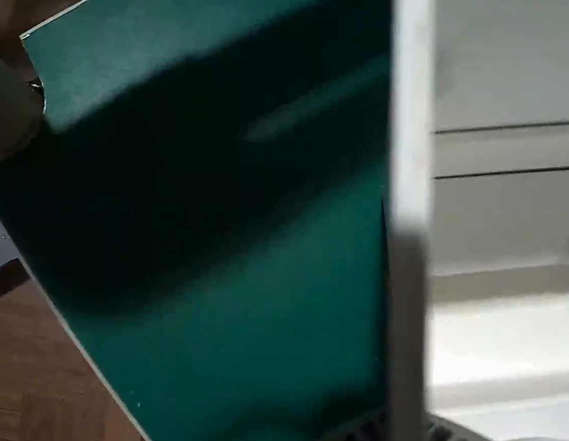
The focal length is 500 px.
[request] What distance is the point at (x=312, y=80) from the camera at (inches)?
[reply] 7.0 inches
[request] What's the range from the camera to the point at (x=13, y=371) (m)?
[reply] 0.902 meters
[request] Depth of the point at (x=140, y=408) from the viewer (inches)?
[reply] 6.4 inches
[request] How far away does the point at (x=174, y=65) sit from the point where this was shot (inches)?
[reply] 6.9 inches
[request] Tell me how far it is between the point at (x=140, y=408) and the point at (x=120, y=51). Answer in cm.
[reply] 11.7 centimeters
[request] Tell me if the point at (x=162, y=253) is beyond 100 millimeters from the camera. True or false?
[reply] true
